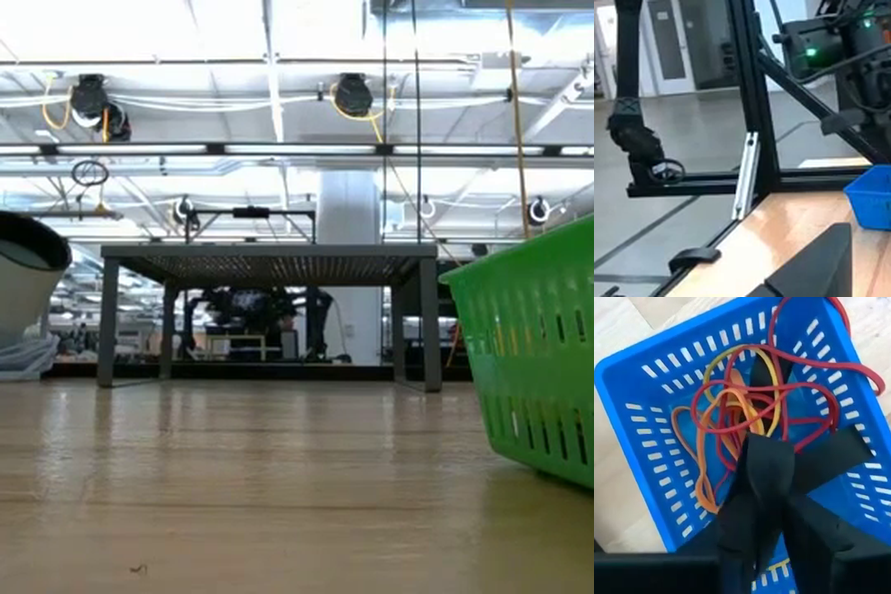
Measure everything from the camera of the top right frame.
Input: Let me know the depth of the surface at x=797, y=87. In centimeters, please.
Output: 76.7
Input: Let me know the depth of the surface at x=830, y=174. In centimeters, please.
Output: 82.3
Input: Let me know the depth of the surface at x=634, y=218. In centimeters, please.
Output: 313.4
